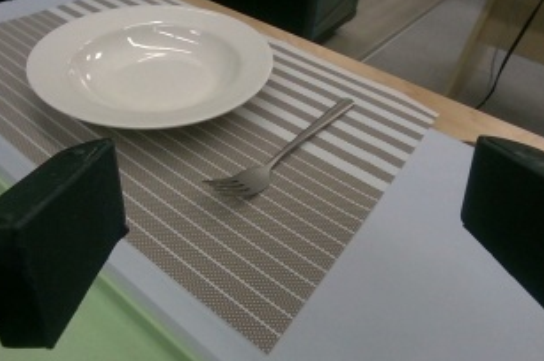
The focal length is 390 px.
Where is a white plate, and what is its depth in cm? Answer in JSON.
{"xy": [155, 66], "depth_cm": 38.6}
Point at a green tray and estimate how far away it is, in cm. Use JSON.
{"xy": [116, 344], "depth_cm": 19.9}
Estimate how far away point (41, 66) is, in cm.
32.2
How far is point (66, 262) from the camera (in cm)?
6.6
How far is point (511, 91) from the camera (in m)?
1.882
